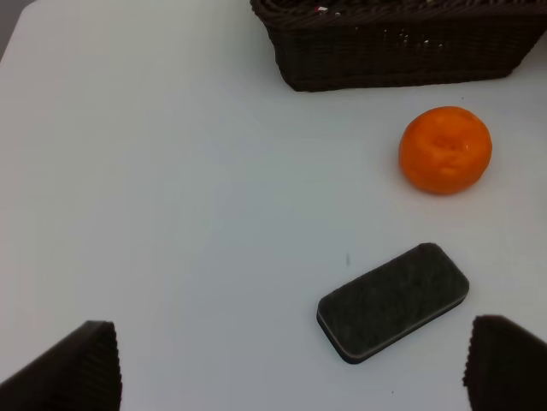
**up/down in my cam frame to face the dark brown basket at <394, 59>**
up

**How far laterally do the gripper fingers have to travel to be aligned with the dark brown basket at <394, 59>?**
right by 0.108 meters

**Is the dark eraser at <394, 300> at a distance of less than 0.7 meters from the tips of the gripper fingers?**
yes

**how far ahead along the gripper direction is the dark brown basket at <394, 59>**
about 0.401 meters

